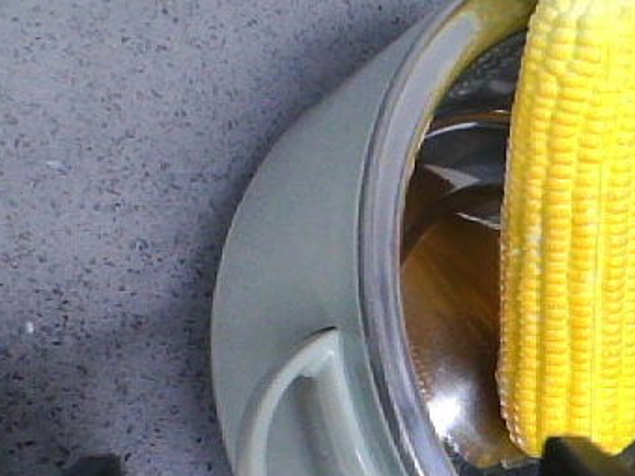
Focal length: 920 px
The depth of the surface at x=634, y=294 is 11.3 inches.
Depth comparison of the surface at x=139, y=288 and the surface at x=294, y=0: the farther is the surface at x=294, y=0.
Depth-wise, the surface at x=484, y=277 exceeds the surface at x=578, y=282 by 3.8 inches.
